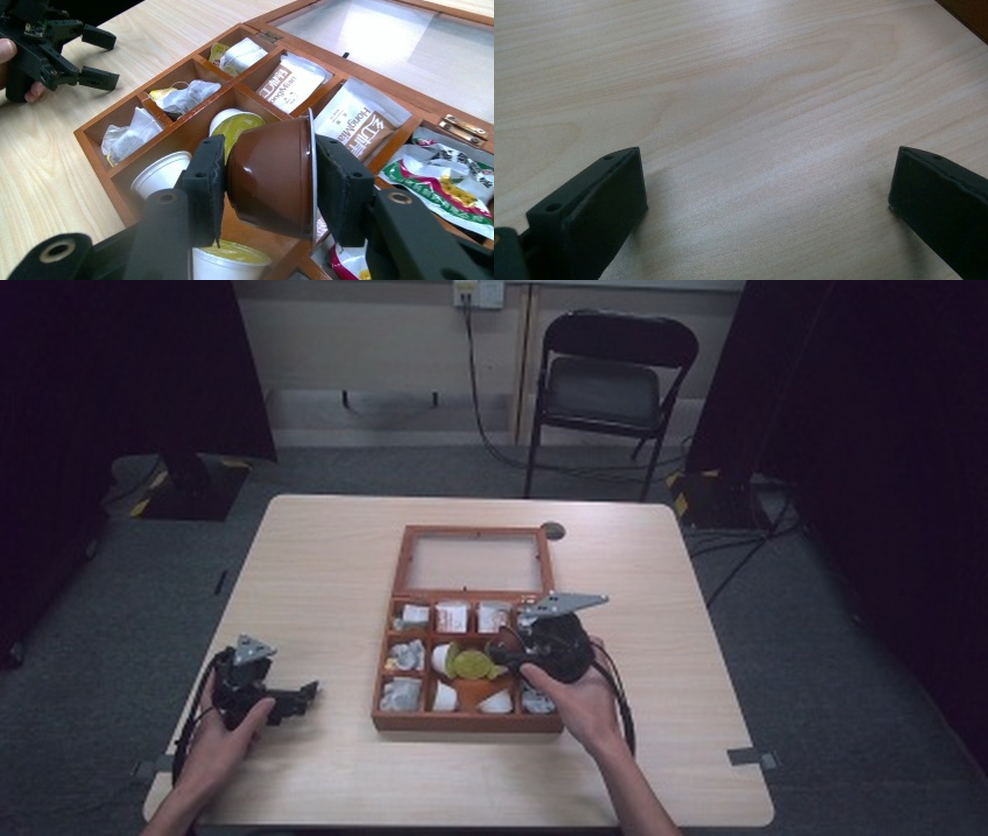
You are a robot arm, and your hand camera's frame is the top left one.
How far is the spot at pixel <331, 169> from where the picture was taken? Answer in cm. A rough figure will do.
Around 8cm.
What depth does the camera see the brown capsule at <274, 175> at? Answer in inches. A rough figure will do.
Around 3in.
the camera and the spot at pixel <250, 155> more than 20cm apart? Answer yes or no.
No.
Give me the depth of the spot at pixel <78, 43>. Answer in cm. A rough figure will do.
Around 40cm.
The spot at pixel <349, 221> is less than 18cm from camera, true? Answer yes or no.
Yes.
